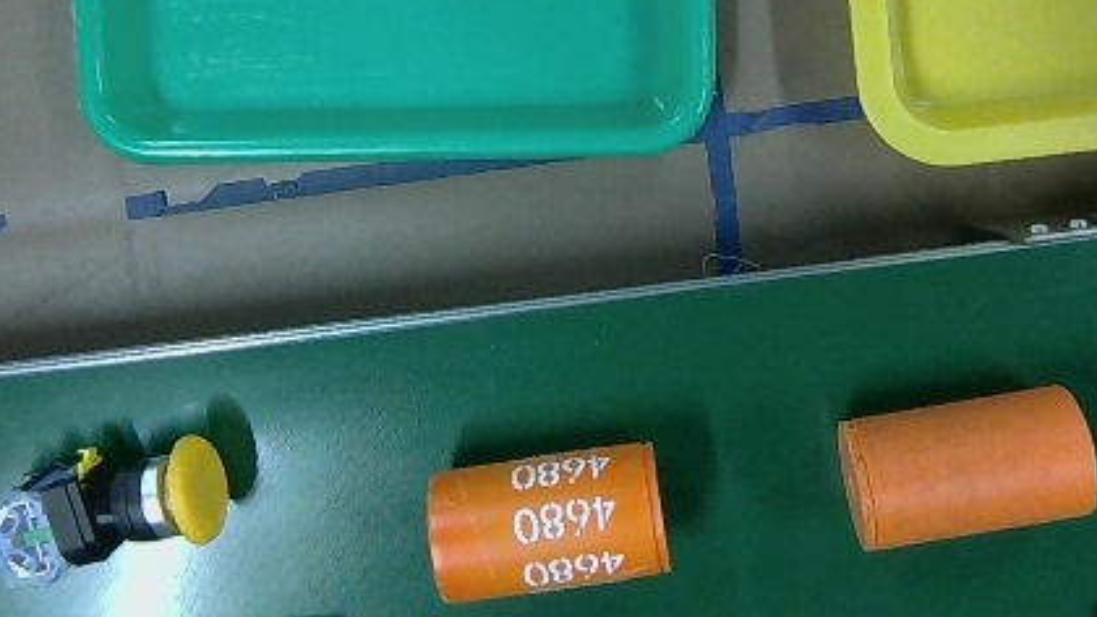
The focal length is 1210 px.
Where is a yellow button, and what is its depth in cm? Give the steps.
Position in the image: (194, 479)
Opposite edges: (194, 435), (194, 542)
Size in the image = 542 - 435 = 107 px
Physical size ≈ 3.8 cm
Distance = focal length * physical size / size in the image = 1210 * 3.8 / 107 = 43.0 cm
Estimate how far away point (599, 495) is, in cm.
42.4
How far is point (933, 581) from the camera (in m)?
0.451
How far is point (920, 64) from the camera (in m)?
0.503
